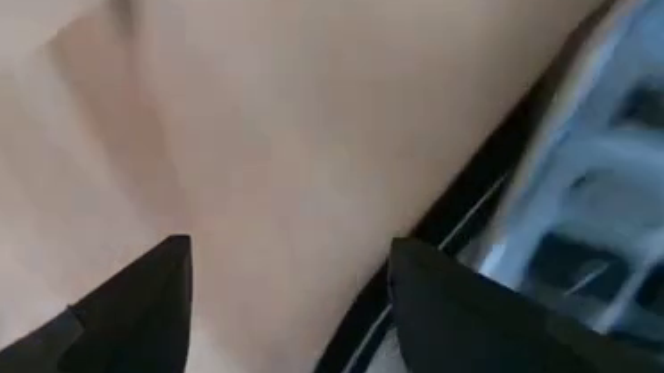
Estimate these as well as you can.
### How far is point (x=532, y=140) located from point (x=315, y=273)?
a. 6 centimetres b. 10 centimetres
a

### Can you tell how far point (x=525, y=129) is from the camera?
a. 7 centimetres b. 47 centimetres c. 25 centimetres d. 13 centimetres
d

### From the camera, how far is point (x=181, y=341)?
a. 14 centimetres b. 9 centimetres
b

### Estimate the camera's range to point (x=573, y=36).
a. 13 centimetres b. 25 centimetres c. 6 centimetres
a

